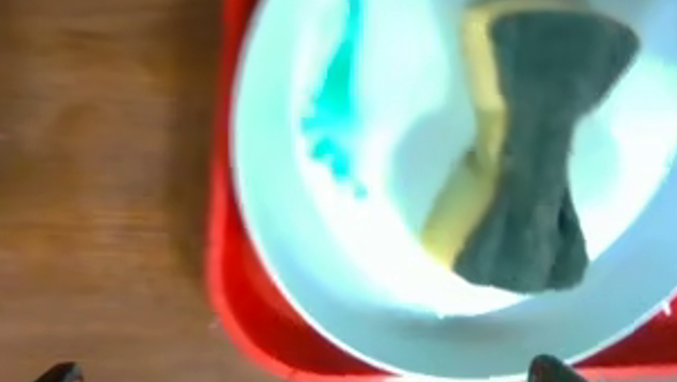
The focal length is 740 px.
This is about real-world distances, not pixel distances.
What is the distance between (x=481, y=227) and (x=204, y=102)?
9.6 centimetres

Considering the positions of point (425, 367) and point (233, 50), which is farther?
point (425, 367)

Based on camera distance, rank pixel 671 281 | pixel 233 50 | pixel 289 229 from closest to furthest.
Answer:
pixel 233 50, pixel 289 229, pixel 671 281

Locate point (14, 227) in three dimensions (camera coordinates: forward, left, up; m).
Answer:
(0.229, 0.103, -0.011)

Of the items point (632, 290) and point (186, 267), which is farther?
point (632, 290)

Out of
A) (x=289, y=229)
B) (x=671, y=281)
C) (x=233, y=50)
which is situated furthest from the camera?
(x=671, y=281)

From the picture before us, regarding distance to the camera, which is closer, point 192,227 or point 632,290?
point 192,227

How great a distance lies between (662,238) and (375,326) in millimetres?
114

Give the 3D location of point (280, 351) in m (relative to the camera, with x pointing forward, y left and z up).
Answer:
(0.251, 0.020, -0.054)

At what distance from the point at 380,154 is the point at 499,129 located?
4.0cm

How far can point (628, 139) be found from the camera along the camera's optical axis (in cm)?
26.8

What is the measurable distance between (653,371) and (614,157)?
0.09 meters

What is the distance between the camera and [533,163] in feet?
0.75

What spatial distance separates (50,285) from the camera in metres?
0.24

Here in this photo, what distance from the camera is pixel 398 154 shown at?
248 mm

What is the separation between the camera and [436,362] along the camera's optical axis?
25.8 cm

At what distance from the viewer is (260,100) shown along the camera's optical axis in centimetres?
22.1

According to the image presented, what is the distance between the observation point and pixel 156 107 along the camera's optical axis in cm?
22.7

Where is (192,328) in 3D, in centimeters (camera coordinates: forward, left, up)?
(25.6, 5.1, -4.7)

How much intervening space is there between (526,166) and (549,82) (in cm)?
2.7

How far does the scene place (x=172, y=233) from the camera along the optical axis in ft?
0.79

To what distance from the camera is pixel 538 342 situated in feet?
0.90

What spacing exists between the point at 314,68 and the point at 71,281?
106 millimetres
